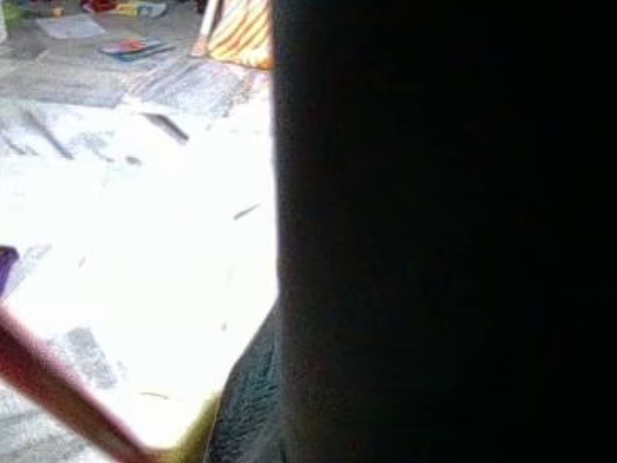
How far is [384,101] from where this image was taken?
59mm

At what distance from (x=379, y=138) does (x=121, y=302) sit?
1322 millimetres

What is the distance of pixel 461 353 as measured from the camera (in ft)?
0.221

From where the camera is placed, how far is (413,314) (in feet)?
0.220

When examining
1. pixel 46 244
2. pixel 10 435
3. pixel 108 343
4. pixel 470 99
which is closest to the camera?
pixel 470 99

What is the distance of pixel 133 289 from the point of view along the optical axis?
1.358 metres

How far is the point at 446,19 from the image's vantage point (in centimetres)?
5.6

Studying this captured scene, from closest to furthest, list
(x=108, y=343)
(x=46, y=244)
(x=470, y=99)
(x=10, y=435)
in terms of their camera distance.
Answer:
(x=470, y=99) → (x=10, y=435) → (x=108, y=343) → (x=46, y=244)

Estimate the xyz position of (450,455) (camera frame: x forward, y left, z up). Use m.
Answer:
(0.073, -0.015, -0.023)

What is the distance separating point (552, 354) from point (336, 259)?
0.075 ft

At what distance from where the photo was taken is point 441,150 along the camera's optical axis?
0.059m

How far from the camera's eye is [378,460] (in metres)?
0.076

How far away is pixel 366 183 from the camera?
6.3cm

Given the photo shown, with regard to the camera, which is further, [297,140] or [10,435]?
[10,435]

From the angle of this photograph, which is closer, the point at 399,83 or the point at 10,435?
the point at 399,83

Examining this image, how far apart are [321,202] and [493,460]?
3.3 centimetres

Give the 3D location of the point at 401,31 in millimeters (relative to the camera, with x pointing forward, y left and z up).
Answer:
(57, -8, 17)

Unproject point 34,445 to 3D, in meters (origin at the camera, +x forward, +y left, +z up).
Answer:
(1.066, 0.408, -0.317)

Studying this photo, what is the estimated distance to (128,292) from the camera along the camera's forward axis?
1.348 metres

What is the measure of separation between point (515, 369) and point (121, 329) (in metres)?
1.262

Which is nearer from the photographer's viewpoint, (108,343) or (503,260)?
(503,260)
